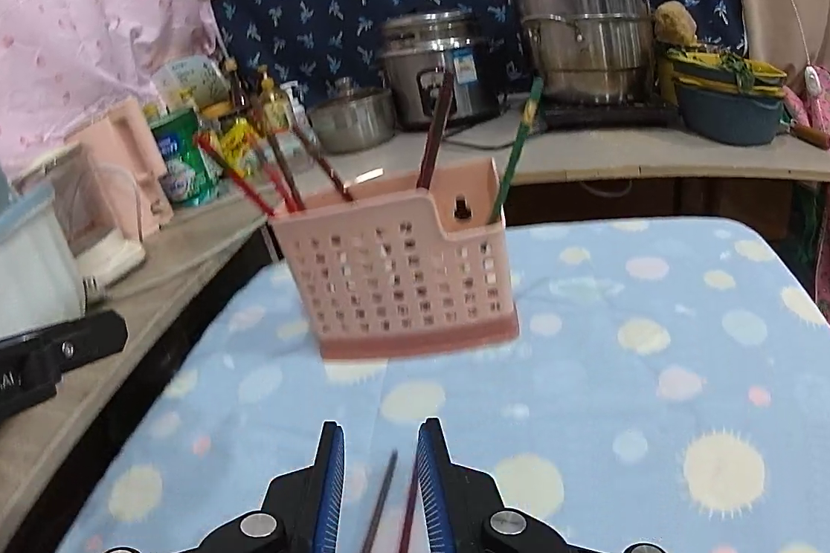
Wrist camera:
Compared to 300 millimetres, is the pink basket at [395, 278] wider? no
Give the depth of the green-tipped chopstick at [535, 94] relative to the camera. Approximately 318 millimetres.
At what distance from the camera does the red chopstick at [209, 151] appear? Roughly 314 millimetres.
